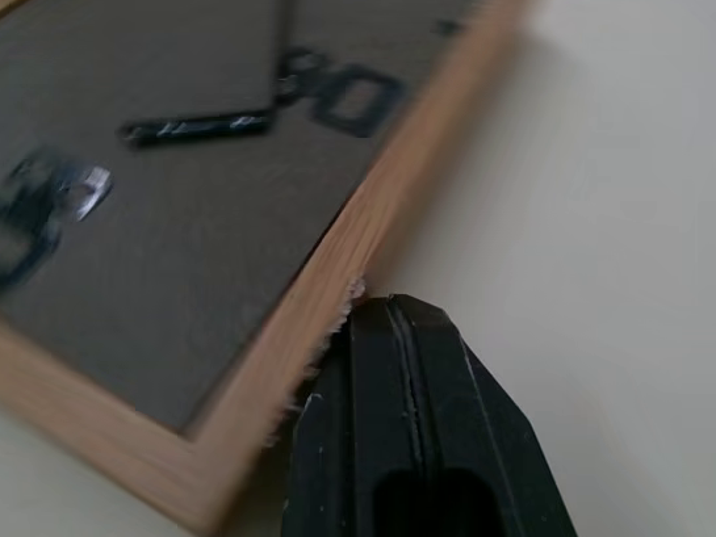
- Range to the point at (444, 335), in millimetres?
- Roughly 72 millimetres from the viewpoint.
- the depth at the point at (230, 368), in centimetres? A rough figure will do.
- Its depth is about 8 centimetres.
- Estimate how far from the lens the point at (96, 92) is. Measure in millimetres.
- Looks like 109 millimetres.
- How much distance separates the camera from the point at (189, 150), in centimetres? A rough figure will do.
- 10 centimetres.
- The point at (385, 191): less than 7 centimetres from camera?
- no
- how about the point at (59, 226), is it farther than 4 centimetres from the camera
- yes
